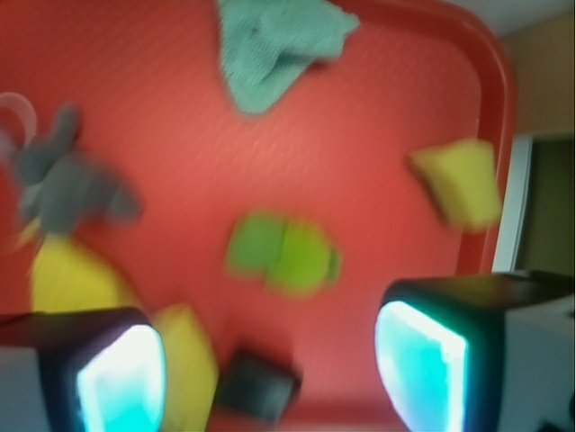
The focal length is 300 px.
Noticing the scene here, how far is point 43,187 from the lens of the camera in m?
0.169

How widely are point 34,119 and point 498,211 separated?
32.0cm

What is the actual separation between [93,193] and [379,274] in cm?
20.3

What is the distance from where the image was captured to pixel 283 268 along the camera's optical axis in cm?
19.6

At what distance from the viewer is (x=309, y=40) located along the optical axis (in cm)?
18.4

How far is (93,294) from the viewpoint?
0.184 m

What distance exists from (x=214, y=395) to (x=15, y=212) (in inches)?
7.22

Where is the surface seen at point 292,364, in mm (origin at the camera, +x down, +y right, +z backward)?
(108, 14, -219)

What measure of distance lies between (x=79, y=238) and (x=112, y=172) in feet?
0.168

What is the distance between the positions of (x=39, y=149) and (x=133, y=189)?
6.1 cm

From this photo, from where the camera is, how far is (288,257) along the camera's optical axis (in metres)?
0.195

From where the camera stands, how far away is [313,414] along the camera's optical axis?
0.223m

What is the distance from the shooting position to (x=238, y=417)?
0.666ft

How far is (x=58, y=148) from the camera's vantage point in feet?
0.582

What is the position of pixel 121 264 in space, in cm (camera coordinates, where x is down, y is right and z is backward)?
(3.0, -10.4, -19.9)

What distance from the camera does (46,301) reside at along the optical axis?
17.9 centimetres

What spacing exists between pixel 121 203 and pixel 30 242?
73 millimetres

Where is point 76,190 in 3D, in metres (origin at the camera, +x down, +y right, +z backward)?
(-0.018, -0.119, -0.173)
